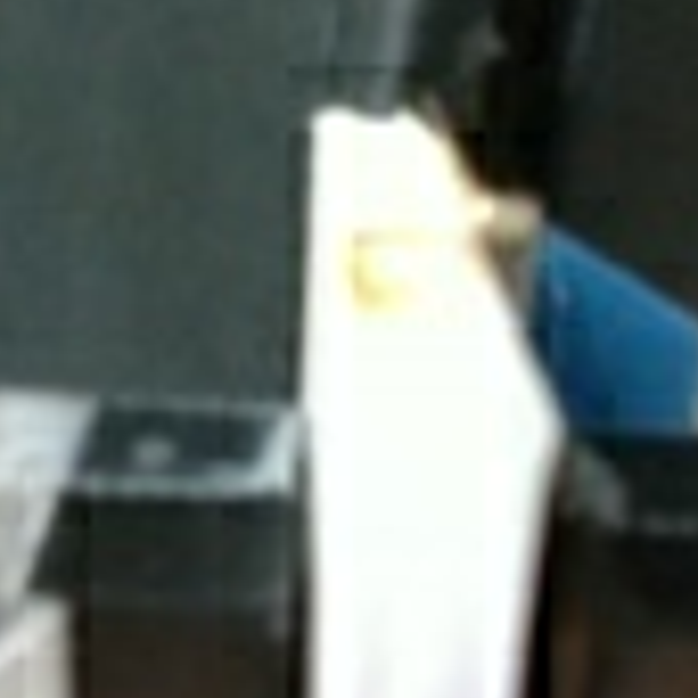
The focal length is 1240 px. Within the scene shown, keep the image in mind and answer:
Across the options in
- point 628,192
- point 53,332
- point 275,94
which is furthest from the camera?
point 628,192

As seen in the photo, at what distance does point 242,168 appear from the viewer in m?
0.203

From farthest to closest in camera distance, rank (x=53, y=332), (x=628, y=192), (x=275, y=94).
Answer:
(x=628, y=192) → (x=53, y=332) → (x=275, y=94)

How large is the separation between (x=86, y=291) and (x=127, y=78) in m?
0.039

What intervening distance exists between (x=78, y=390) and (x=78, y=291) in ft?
0.061

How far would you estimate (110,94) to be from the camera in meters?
0.208

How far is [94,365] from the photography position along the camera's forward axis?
22.4 centimetres

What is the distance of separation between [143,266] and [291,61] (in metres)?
0.044

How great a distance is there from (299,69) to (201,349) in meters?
0.050

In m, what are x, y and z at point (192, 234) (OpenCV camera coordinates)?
(-0.026, -0.019, 0.208)

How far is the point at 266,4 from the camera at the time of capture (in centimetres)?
19.4

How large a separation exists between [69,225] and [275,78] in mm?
48

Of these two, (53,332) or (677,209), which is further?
(677,209)

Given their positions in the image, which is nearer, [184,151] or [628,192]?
[184,151]

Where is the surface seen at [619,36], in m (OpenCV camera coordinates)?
(0.058, -0.067, 0.265)

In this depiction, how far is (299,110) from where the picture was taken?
0.200 m

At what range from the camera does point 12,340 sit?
23.3cm

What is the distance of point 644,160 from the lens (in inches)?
11.11

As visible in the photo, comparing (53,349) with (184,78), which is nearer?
(184,78)

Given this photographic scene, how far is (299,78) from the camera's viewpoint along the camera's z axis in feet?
0.651

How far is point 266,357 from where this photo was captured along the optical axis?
0.209 meters

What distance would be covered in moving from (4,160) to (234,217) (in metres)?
0.048

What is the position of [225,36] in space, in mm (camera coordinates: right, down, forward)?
(-19, -49, 196)
